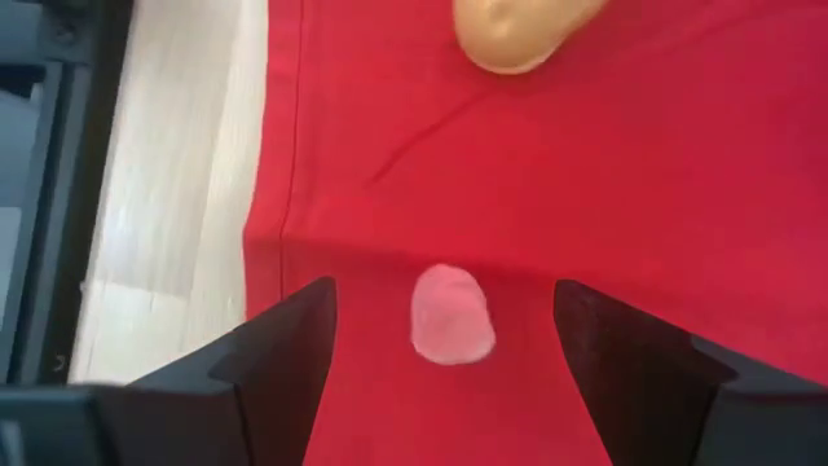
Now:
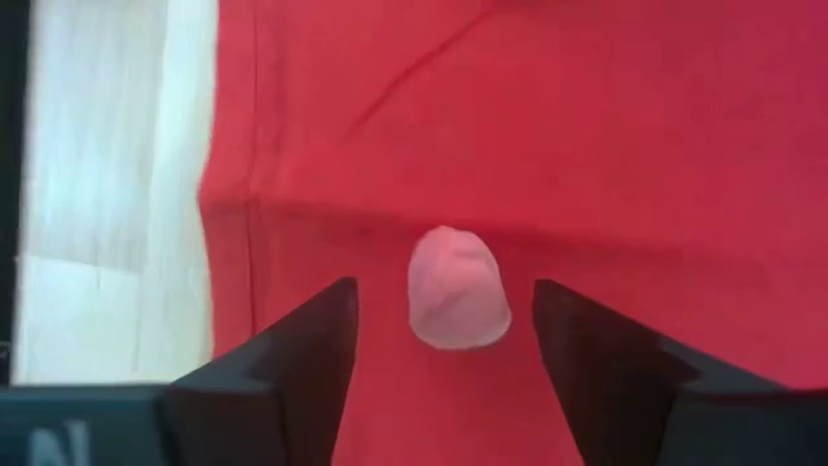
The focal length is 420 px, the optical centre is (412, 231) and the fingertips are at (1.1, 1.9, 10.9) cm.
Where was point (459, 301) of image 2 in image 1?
[452, 323]
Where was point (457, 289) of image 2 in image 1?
[451, 313]
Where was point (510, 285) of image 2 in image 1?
[495, 313]
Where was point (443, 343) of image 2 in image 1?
[439, 358]
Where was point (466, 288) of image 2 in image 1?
[458, 312]
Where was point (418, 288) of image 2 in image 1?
[418, 312]
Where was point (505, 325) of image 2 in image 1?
[490, 346]
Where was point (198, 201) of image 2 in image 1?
[242, 237]
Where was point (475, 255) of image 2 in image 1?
[467, 286]
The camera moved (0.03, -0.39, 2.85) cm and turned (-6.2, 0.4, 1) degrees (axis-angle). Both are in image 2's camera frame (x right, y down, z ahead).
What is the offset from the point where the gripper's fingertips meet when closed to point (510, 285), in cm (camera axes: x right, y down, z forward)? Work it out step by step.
In image 1: (495, 313)
Lens distortion: small
Corrected for the turn = (495, 313) rotated by (6.2, -0.4, -1) degrees = (492, 265)
Disparity in y = 265 − 285 = -20 px
Pixels from centre = 265 − 231 = 34 px
Depth = (focal length × move down − pixels from centre × move ahead) / disparity = (420 × (-0.39) − 34 × 2.85) / (-20) = (-163.8 − 96.9) / (-20) = -260.7 / (-20) = 13.0 cm
Right of the camera = (x − centre x) × depth / focal length = (510 − 412) × 13.0 / 420 = 3.0 cm
Down from the camera = (y − centre y) × depth / focal length = (285 − 231) × 13.0 / 420 = 1.7 cm
Offset = (right, down, depth) − fingertips = (3.0, 1.7, 13.0) − (1.1, 1.9, 10.9) = (1.9, -0.2, 2.1) cm
If I closed now, would that point be between the fingertips? no
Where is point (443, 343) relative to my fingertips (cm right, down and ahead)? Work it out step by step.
In image 1: (439, 358)
Lens distortion: small
Corrected for the turn = (439, 358) rotated by (6.2, -0.4, -1) degrees = (437, 309)
Disparity in y = 309 − 343 = -34 px
Pixels from centre = 309 − 231 = 78 px
Depth = (focal length × move down − pixels from centre × move ahead) / disparity = (420 × (-0.39) − 78 × 2.85) / (-34) = (-163.8 − 222.3) / (-34) = -386.1 / (-34) = 11.4 cm
Right of the camera = (x − centre x) × depth / focal length = (443 − 412) × 11.4 / 420 = 0.8 cm
Down from the camera = (y − centre y) × depth / focal length = (343 − 231) × 11.4 / 420 = 3.0 cm
Offset = (right, down, depth) − fingertips = (0.8, 3.0, 11.4) − (1.1, 1.9, 10.9) = (-0.3, 1.1, 0.5) cm
If I closed now, would that point be between the fingertips? maybe
